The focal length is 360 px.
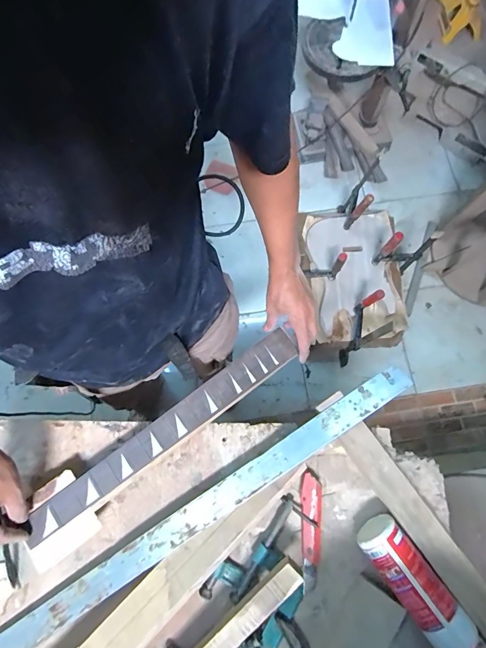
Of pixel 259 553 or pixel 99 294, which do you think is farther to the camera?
pixel 259 553

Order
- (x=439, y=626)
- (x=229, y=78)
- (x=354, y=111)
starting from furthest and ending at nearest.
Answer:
(x=354, y=111), (x=439, y=626), (x=229, y=78)

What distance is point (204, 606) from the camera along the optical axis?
21.74 inches

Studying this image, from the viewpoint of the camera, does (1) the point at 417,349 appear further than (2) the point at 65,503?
Yes

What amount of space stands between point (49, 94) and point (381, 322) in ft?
4.000

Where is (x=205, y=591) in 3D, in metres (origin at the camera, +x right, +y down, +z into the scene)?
(-0.057, 0.402, 0.537)

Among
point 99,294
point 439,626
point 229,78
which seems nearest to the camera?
point 229,78

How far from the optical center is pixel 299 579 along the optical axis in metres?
0.484

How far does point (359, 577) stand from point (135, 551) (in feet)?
1.124

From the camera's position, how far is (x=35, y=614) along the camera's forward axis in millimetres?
529

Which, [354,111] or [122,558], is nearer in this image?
[122,558]

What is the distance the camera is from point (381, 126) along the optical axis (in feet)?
4.887

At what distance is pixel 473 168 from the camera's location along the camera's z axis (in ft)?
4.865

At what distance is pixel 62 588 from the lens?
0.538 metres

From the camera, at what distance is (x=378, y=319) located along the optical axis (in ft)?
4.066

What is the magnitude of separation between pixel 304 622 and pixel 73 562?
373mm

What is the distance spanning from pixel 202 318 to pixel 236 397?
178 mm

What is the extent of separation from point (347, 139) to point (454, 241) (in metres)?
0.600

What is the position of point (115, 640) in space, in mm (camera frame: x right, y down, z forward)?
(-170, 423, 477)

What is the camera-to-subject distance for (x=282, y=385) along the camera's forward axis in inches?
51.34

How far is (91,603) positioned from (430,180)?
5.731 ft

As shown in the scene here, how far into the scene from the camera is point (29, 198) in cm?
18.4

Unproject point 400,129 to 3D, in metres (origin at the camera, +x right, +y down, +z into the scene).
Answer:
(0.692, -0.852, 1.562)
